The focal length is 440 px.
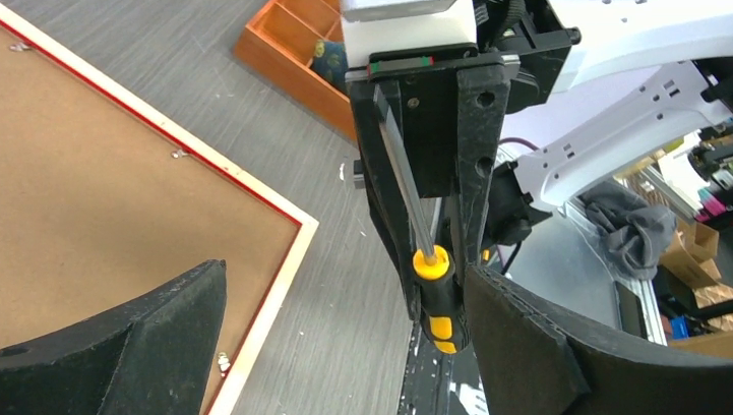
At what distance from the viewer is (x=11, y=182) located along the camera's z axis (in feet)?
1.10

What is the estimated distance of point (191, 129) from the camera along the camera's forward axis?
471 mm

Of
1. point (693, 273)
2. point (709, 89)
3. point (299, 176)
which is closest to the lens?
point (709, 89)

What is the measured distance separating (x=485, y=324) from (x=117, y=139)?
0.40 meters

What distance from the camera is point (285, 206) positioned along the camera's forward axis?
0.48 metres

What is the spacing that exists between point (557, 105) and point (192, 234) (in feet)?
2.21

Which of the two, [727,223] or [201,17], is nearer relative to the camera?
[201,17]

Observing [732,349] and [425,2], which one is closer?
[425,2]

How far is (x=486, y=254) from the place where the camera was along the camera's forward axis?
641mm

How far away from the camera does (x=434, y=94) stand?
0.21m

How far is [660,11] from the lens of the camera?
0.30 m

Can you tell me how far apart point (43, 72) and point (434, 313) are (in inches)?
16.40

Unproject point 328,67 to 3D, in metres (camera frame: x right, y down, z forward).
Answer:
(-0.049, -0.183, 0.576)

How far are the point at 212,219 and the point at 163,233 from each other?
0.165 ft

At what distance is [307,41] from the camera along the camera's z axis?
0.62 metres

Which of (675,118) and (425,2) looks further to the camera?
(675,118)

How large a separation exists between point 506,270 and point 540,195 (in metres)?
0.19

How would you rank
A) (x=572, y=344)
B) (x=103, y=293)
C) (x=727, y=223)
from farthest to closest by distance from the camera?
(x=727, y=223)
(x=103, y=293)
(x=572, y=344)

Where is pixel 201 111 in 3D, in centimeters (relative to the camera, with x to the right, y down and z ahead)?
(-18.7, -10.9, 49.2)

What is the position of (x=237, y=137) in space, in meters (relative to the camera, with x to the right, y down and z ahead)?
(-0.149, -0.080, 0.503)

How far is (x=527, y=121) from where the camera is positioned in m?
0.83

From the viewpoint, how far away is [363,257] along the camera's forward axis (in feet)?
1.73

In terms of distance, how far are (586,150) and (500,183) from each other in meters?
0.10
